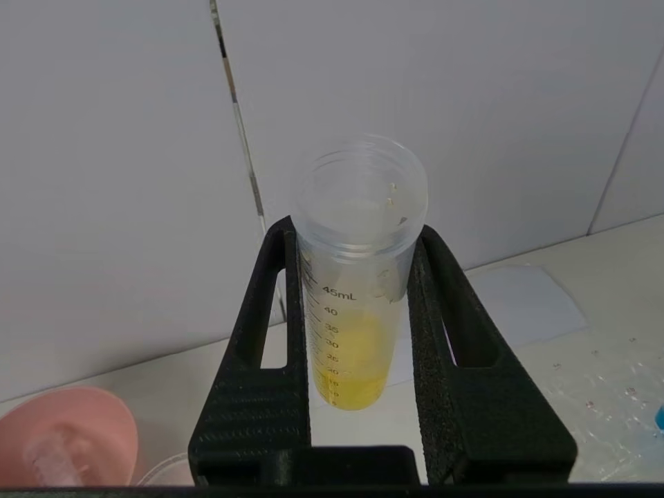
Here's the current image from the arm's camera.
Find the depth of the surface at (157, 167). [m] Digits only. 0.35
What distance is the tube from the camera at? [m] Digits only. 0.11
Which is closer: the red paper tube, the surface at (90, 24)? Red paper tube not found.
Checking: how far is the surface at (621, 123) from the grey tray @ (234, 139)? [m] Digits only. Not in frame.
Need to know the nearer one: the surface at (84, 70) or the surface at (441, 106). surface at (84, 70)
